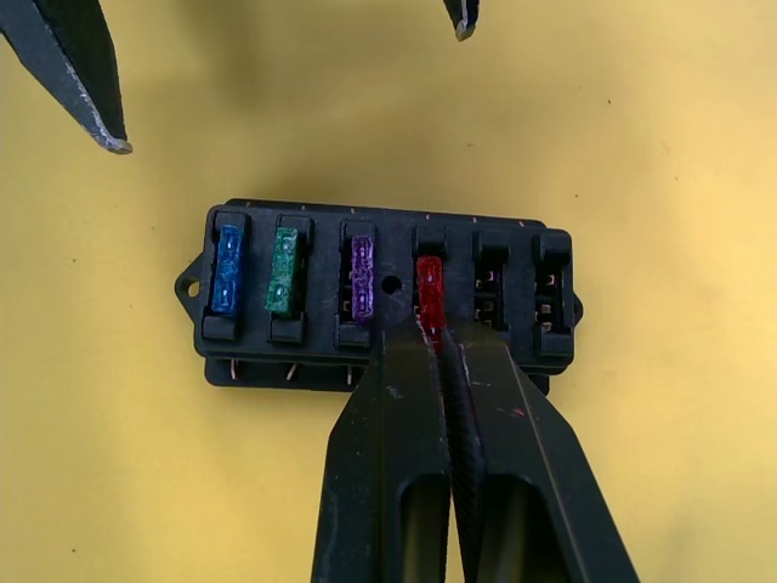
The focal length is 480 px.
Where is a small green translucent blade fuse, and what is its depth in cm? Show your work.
Pixel: (279, 303)
Opposite edges: (277, 314), (290, 229)
Size in the image = √((290 - 277)² + (314 - 229)²) = 86 px
Real size ≈ 2.1 cm
Depth = focal length × real size / size in the image = 480 × 2.1 / 86 = 11.7 cm
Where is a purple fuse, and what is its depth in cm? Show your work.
Pixel: (362, 260)
Opposite edges: (363, 236), (363, 323)
Size in the image = 323 - 236 = 87 px
Real size ≈ 2.1 cm
Depth = focal length × real size / size in the image = 480 × 2.1 / 87 = 11.6 cm
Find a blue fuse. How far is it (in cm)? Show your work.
Pixel: (227, 278)
Opposite edges: (223, 313), (233, 226)
Size in the image = √((233 - 223)² + (313 - 226)²) = 88 px
Real size ≈ 2.1 cm
Depth = focal length × real size / size in the image = 480 × 2.1 / 88 = 11.5 cm
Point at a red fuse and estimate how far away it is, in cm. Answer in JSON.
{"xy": [427, 266], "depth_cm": 11.1}
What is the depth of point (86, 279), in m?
0.127
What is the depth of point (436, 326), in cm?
10.0
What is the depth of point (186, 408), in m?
0.123
